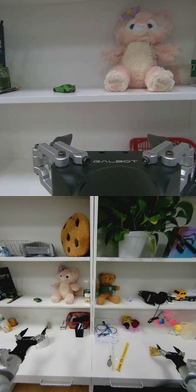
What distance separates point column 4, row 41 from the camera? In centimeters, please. 67.8
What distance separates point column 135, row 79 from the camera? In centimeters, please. 50.7
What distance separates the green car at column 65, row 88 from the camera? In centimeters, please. 49.0
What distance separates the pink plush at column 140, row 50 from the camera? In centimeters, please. 50.8
